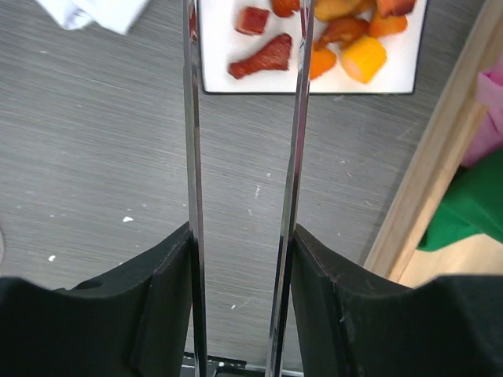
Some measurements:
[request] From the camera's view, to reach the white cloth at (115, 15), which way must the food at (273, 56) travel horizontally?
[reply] Left
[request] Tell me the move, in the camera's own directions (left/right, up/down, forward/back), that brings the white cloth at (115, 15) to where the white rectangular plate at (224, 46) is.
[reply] Right: 0.094 meters; down: 0.021 meters; forward: 0.015 meters
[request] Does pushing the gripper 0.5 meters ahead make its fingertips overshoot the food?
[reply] Yes
